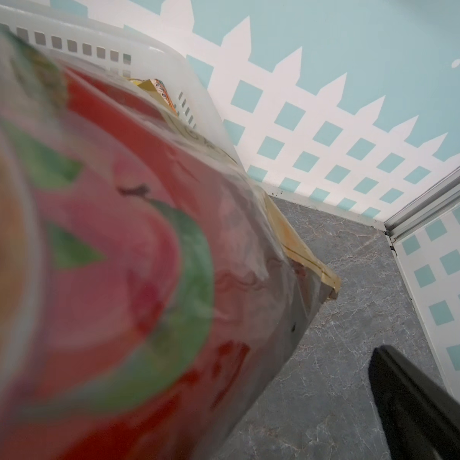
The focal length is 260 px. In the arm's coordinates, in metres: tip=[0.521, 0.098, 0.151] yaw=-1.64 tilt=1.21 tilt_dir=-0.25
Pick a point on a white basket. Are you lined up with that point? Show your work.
White basket: at (121, 50)
Going straight down, the gripper lands at: (173, 414)
Error right in the image ≈ -0.126 m
Error up in the image ≈ 0.268 m
Image right, in the arm's axes = (cos(yaw), sin(yaw)) = (cos(-1.64), sin(-1.64)) = (-0.069, -0.998)
Image up, in the arm's axes = (-sin(yaw), cos(yaw)) = (0.998, -0.069)
Move = error right × image right + error up × image up = -0.126 × (-0.069, -0.998) + 0.268 × (0.998, -0.069) = (0.276, 0.107) m
Goal = tip + move = (0.521, 0.098) + (0.276, 0.107) = (0.797, 0.205) m
Distance to move = √(0.276² + 0.107²) = 0.296 m
Lined up (within 0.02 m)? 0.296 ≥ 0.02, so no
